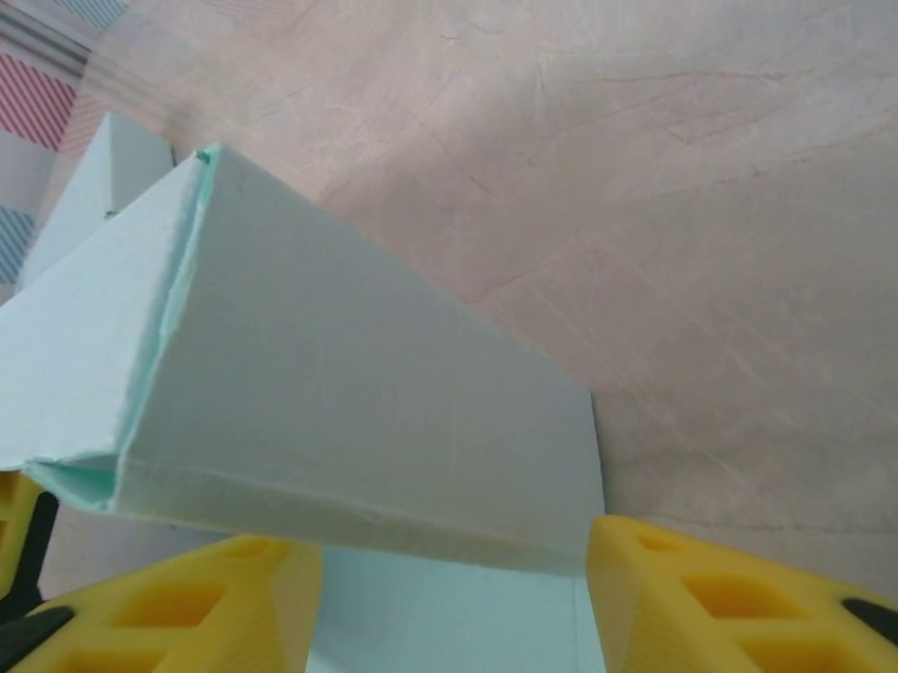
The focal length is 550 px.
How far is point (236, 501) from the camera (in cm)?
5.9
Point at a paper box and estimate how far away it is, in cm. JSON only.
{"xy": [352, 407], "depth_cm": 7.3}
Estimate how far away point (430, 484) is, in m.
0.081
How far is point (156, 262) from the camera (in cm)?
6.3
